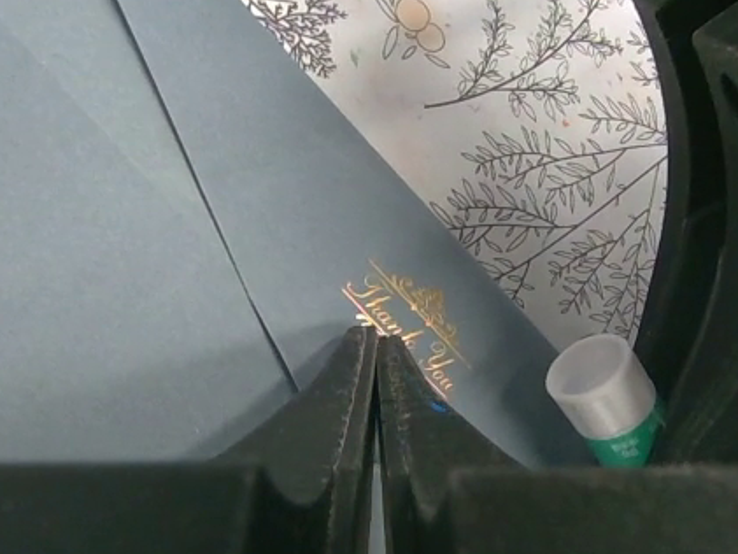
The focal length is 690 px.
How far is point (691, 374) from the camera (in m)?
0.131
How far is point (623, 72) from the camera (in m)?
0.210
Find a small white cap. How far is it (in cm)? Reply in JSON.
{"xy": [600, 384], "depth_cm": 13.9}
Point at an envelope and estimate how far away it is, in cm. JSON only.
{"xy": [113, 223], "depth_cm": 13.4}
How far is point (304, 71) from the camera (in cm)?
16.0
